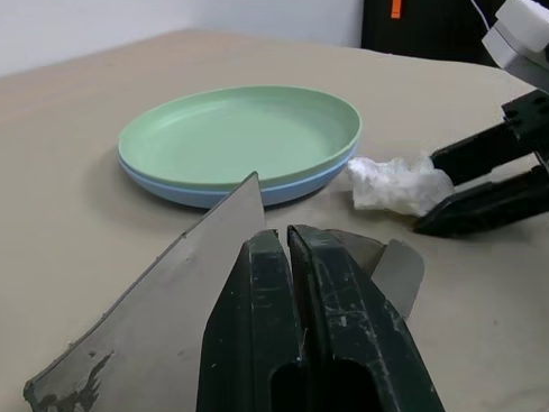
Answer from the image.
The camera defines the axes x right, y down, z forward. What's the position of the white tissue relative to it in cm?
(9.0, -0.5, 26.5)
